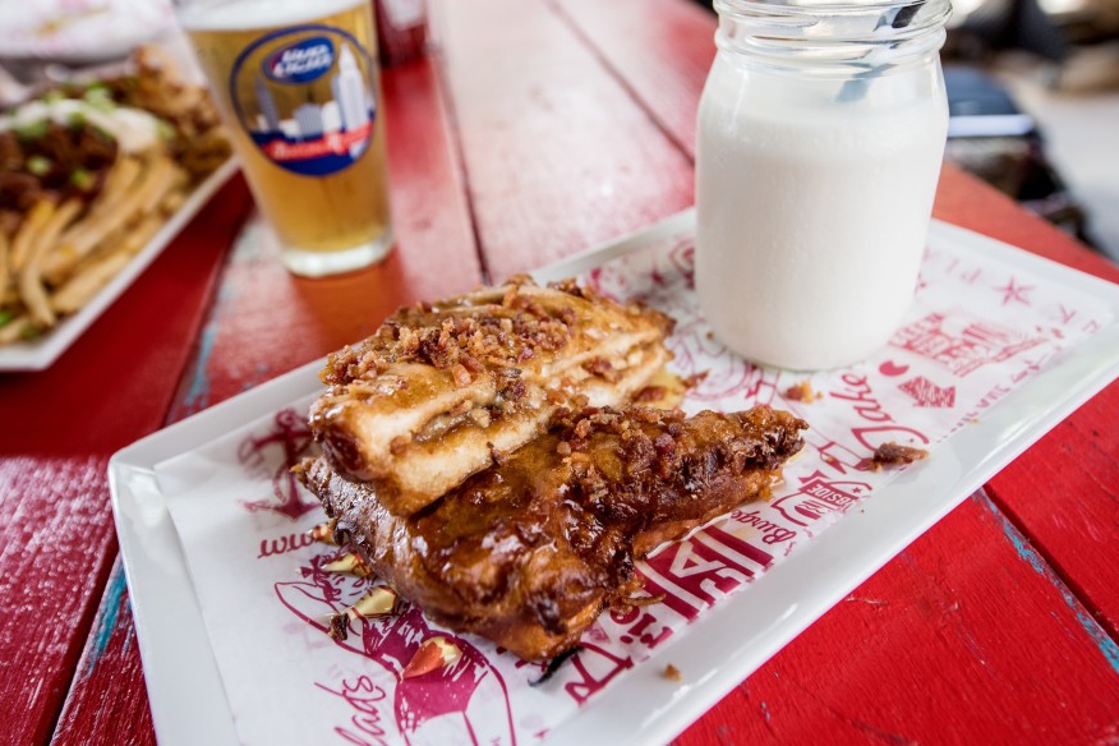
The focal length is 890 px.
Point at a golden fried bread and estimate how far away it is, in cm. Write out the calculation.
Location: (560, 516)
Endpoints: (380, 575), (800, 441)
Span in the image = sqrt((800 - 380)^2 + (575 - 441)^2) = 441 px
Actual span ≈ 11.7 cm
Depth = focal length * actual span / span in the image = 890 * 11.7 / 441 = 23.6 cm
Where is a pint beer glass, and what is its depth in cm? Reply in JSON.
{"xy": [295, 88], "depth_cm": 35.5}
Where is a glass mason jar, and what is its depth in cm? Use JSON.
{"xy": [818, 160], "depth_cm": 27.5}
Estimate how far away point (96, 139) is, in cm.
46.5
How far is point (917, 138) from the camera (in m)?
0.277
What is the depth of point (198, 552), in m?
0.257
